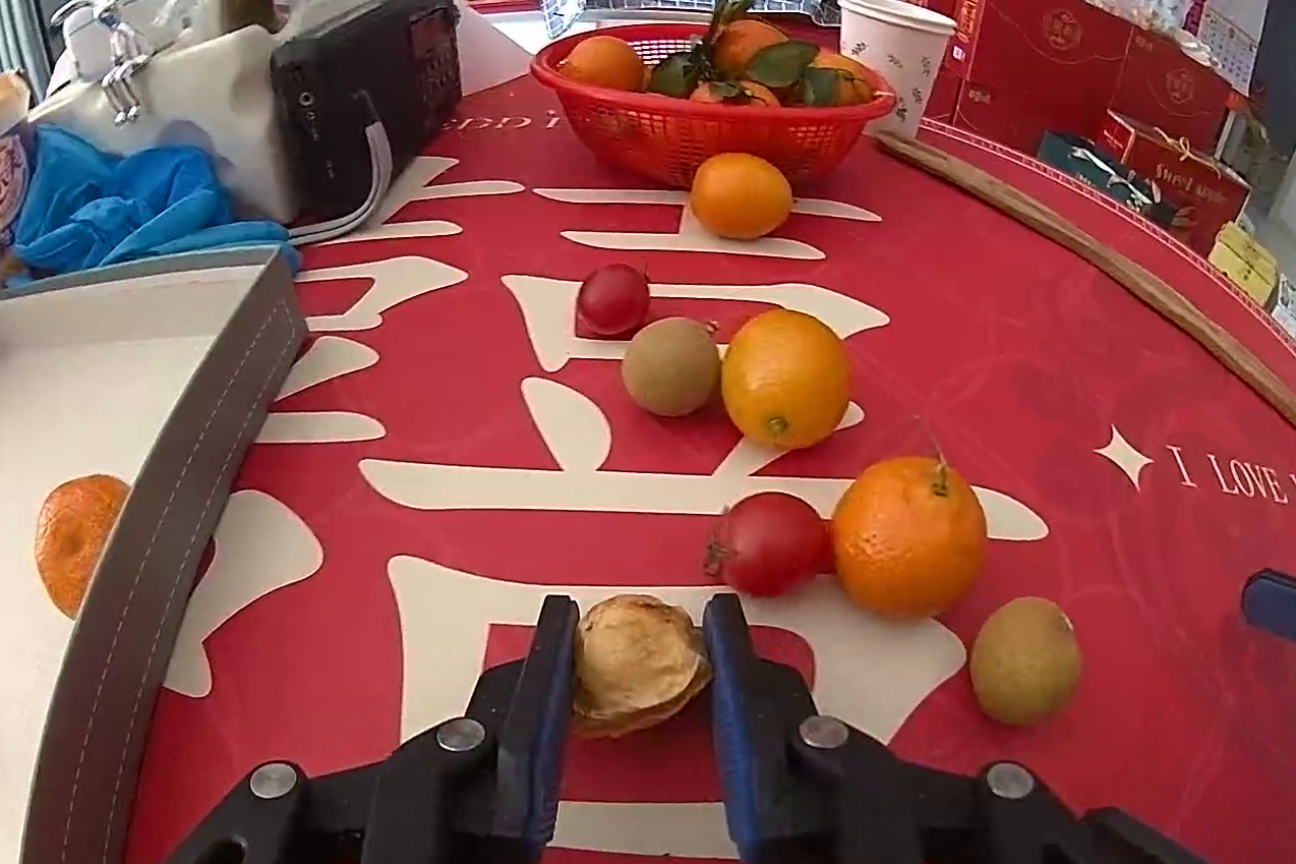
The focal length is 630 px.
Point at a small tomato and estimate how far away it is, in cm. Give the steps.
Location: (765, 543)
Edges: (708, 547), (830, 542)
Span in the image = √((830 - 708)² + (547 - 542)²) = 122 px
Actual span ≈ 2.6 cm
Distance = focal length × actual span / span in the image = 630 × 2.6 / 122 = 13.4 cm
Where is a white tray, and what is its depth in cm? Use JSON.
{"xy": [174, 478], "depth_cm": 11.9}
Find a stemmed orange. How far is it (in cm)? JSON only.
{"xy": [906, 534], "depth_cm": 11.3}
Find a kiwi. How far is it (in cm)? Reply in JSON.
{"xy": [1023, 661], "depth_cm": 10.0}
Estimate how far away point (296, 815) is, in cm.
6.0
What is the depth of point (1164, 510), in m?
0.15
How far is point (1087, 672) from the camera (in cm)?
11.8
